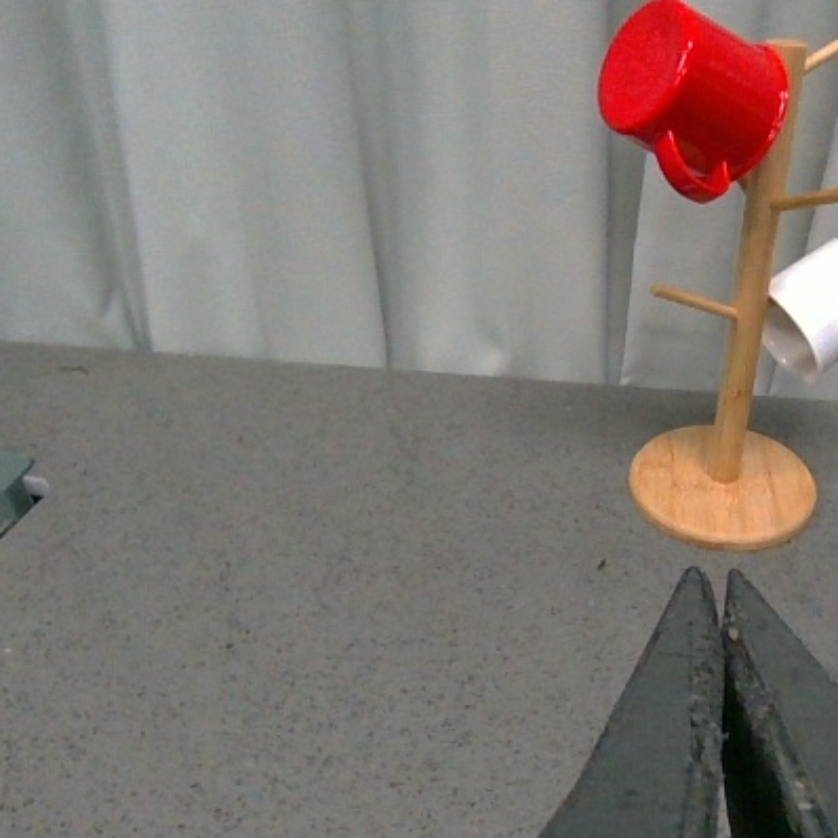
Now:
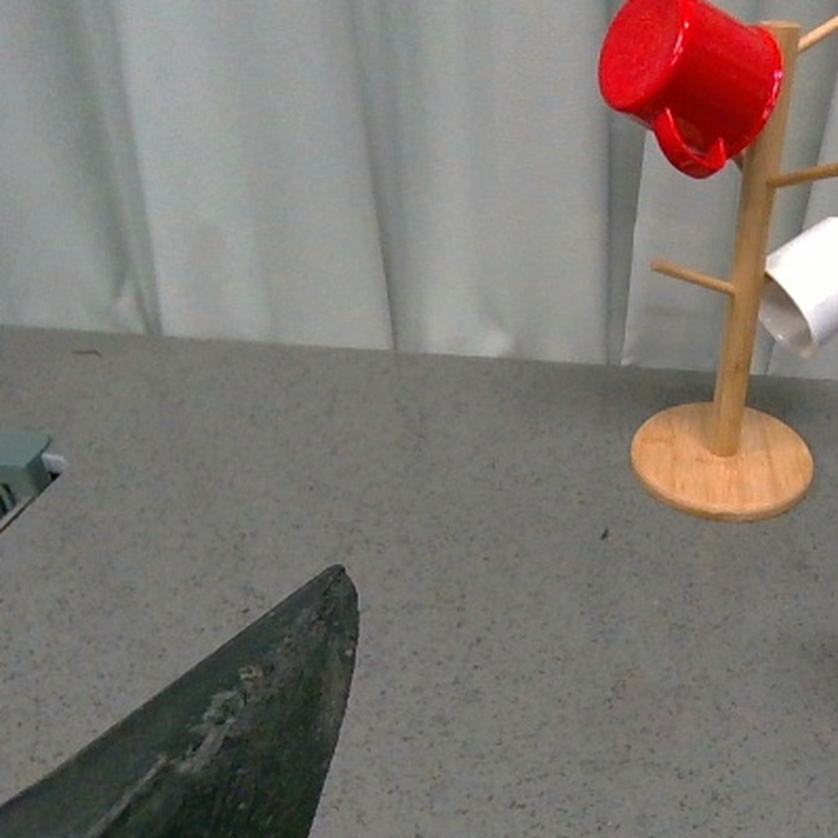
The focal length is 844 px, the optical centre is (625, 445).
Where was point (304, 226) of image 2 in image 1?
[296, 241]
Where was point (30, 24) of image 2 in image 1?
[16, 33]
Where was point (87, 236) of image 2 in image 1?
[74, 250]
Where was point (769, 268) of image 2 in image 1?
[773, 292]
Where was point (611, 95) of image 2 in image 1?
[611, 117]
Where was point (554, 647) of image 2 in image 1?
[549, 685]
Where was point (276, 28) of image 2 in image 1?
[268, 40]
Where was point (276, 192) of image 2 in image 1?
[268, 207]
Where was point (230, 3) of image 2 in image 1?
[221, 14]
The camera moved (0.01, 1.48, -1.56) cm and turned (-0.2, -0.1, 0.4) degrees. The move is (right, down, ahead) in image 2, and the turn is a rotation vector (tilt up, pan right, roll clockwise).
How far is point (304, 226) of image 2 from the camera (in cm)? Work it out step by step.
Match in image 1: (296, 241)
Lens distortion: small
With the camera's turn undone = (296, 241) rotated by (0.2, 0.1, -0.4) degrees = (296, 240)
Parallax in y = 240 − 226 = 14 px
Pixels from centre = 240 − 445 = -205 px
Depth = (focal length × move down − pixels from centre × move ahead) ÷ parallax = (844 × 1.48 − (-205) × (-1.56)) ÷ 14 = (1249.12 − 319.8) ÷ 14 = 929.32 ÷ 14 = 66.4 cm
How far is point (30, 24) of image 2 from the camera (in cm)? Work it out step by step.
Match in image 1: (16, 33)
Lens distortion: small
With the camera's turn undone = (16, 33) rotated by (0.2, 0.1, -0.4) degrees = (14, 34)
Parallax in x = 14 − 30 = -16 px
Pixels from centre = 14 − 625 = -611 px
Depth = (focal length × move right − pixels from centre × move ahead) ÷ parallax = (844 × 0.01 − (-611) × (-1.56)) ÷ (-16) = (8.44 − 953.16) ÷ (-16) = -944.72 ÷ (-16) = 59.0 cm
